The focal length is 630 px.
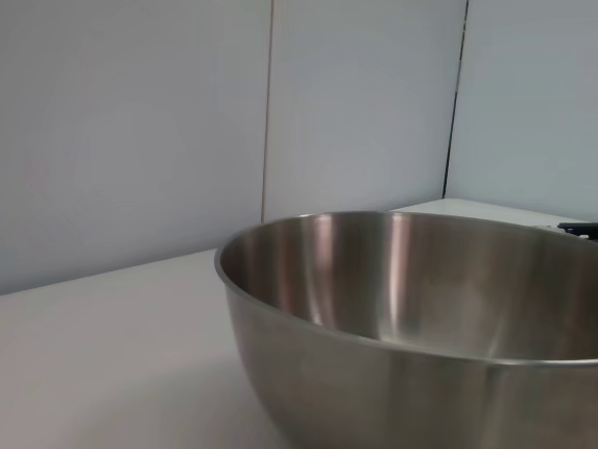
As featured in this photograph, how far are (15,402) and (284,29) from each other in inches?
18.06

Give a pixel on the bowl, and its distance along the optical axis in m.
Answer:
[427, 335], 0.400 m

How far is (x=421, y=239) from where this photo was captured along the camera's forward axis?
16.17 inches

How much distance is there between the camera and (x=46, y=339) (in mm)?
413

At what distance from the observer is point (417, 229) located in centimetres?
41.2

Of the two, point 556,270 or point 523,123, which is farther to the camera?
point 523,123

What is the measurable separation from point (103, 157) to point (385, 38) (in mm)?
409

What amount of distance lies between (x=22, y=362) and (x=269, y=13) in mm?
416

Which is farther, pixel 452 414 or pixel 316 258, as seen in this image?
pixel 316 258

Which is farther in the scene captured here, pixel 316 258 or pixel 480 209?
pixel 480 209

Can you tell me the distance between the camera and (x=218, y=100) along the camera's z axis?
0.61 m

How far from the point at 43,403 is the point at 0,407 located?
0.02 meters

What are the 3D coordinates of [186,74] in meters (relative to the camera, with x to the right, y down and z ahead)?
(-0.102, -0.136, 0.579)

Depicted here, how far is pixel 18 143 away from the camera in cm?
47.9

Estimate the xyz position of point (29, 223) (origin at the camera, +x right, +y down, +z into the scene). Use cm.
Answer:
(-21.2, 0.0, 49.9)

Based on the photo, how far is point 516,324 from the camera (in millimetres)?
376

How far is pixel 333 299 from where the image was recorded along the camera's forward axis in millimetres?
393

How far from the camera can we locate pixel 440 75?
35.50 inches
